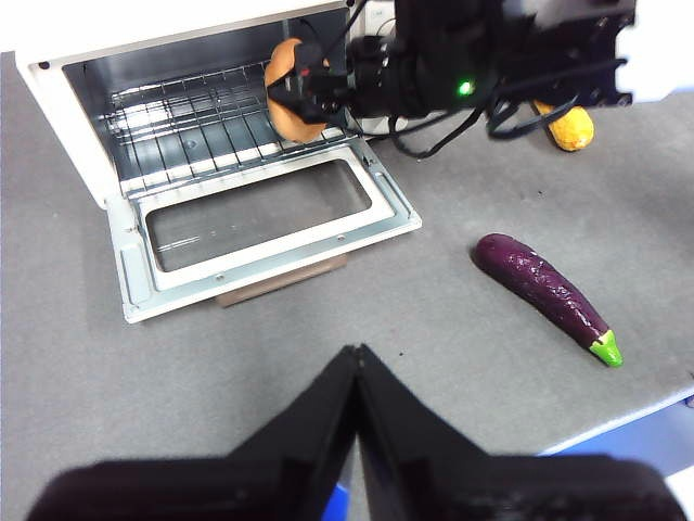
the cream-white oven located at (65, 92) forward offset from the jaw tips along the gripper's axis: 32.6 centimeters
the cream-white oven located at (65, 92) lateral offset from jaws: 24.0 centimeters to the left
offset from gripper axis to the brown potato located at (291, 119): 6.6 centimeters to the left, 3.0 centimeters up
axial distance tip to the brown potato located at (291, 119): 41.0 centimeters
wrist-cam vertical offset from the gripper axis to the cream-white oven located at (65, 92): 5.8 centimeters up
